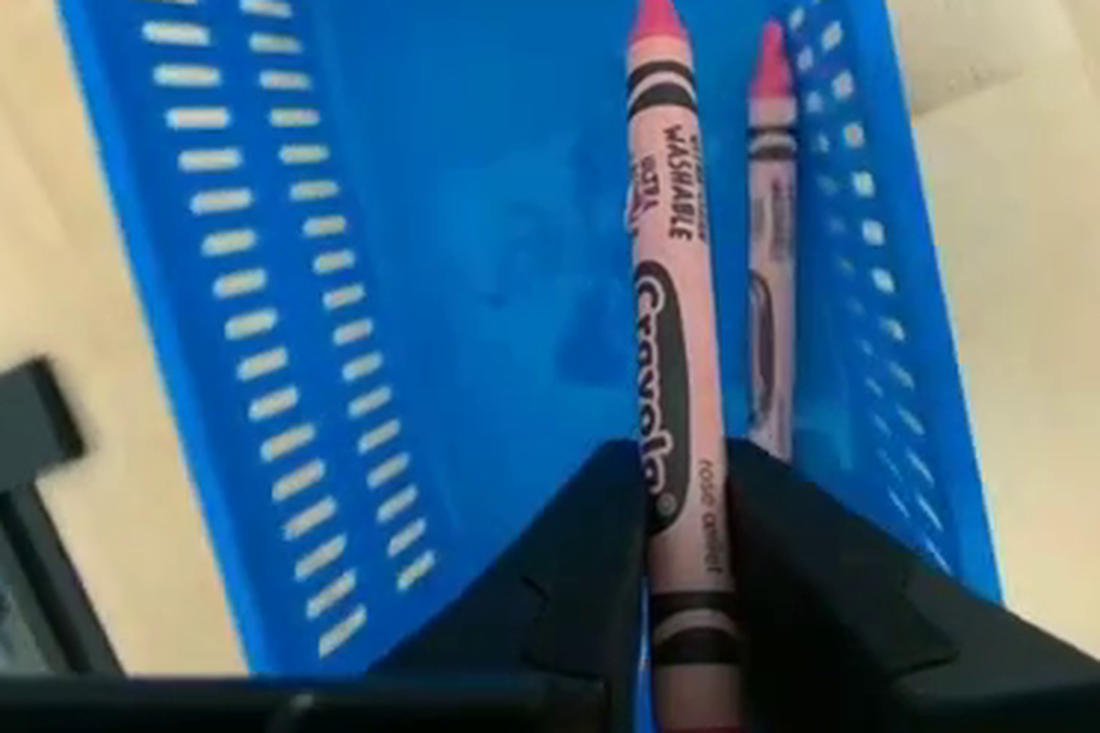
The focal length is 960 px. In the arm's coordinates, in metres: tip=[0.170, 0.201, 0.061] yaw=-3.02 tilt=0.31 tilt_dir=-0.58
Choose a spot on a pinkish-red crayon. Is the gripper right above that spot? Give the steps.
Pinkish-red crayon: at (663, 217)
Where the gripper would land: (692, 473)
Gap right in the picture ≈ -0.004 m
Gap up in the picture ≈ 0.029 m
Picture right, in the arm's axes = (cos(yaw), sin(yaw)) = (cos(-3.02), sin(-3.02)) = (-0.993, -0.121)
Picture up, in the arm's axes = (-sin(yaw), cos(yaw)) = (0.121, -0.993)
Move = gap right × picture right + gap up × picture up = -0.004 × (-0.993, -0.121) + 0.029 × (0.121, -0.993) = (0.007, -0.028) m
Goal = tip + move = (0.170, 0.201) + (0.007, -0.028) = (0.177, 0.173) m
Length of the move = √(0.007² + (-0.028)²) = 0.029 m
Lined up (within 0.02 m)? 0.029 ≥ 0.02, so no
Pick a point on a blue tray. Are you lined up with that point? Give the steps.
Blue tray: at (341, 276)
Where the gripper would land: (692, 473)
Gap right in the picture ≈ -0.077 m
Gap up in the picture ≈ 0.012 m
Picture right, in the arm's axes = (cos(yaw), sin(yaw)) = (cos(-3.02), sin(-3.02)) = (-0.993, -0.121)
Picture up, in the arm's axes = (-sin(yaw), cos(yaw)) = (0.121, -0.993)
Move = gap right × picture right + gap up × picture up = -0.077 × (-0.993, -0.121) + 0.012 × (0.121, -0.993) = (0.078, -0.003) m
Goal = tip + move = (0.170, 0.201) + (0.078, -0.003) = (0.248, 0.198) m
Length of the move = √(0.078² + (-0.003)²) = 0.078 m
Lined up (within 0.02 m)? 0.078 ≥ 0.02, so no
